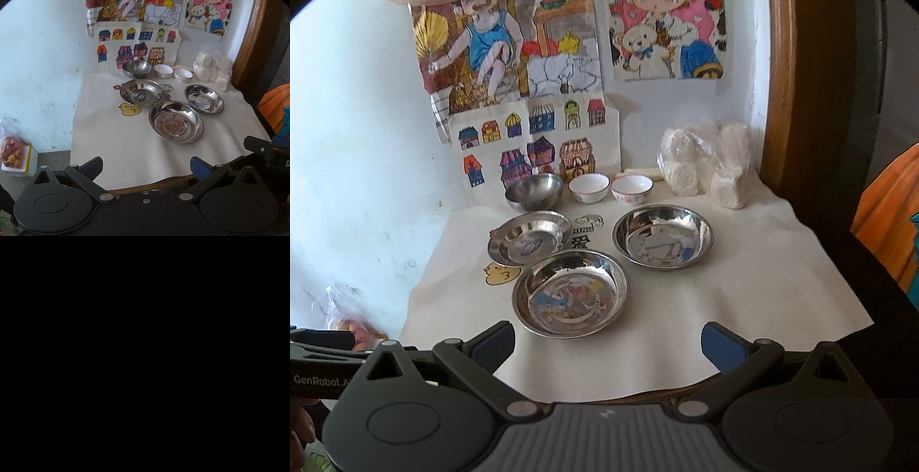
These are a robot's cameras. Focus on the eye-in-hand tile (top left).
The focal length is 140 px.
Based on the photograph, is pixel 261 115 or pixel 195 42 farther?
pixel 261 115

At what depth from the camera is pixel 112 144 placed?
0.351m

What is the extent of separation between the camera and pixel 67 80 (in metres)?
0.545

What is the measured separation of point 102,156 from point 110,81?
0.333m

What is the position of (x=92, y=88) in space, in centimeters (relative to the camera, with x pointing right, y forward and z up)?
(-21.2, 49.0, 14.2)

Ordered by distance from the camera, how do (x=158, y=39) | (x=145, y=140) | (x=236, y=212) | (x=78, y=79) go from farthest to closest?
1. (x=78, y=79)
2. (x=158, y=39)
3. (x=145, y=140)
4. (x=236, y=212)

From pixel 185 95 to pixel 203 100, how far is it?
0.089 m

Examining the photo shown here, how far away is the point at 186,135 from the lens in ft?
1.273

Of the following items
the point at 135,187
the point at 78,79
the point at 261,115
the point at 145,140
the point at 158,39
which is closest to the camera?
the point at 135,187

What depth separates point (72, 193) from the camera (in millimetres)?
55

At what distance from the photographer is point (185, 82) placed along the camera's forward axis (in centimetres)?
57.4

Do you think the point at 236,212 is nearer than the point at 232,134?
Yes

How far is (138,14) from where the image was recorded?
40.1 cm

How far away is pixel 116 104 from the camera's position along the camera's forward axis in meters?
0.449

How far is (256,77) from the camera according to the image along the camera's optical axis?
1.992ft

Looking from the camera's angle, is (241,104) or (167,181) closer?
(167,181)

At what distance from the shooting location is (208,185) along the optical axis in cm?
6.8

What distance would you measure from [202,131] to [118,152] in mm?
249

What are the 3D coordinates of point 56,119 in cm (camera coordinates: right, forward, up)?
(-54.7, 69.4, 3.3)

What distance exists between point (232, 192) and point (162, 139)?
31.9 cm

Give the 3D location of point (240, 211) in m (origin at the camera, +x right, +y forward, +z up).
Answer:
(0.043, 0.040, -0.039)

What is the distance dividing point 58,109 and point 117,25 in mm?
536

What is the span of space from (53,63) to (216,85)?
2.523 feet
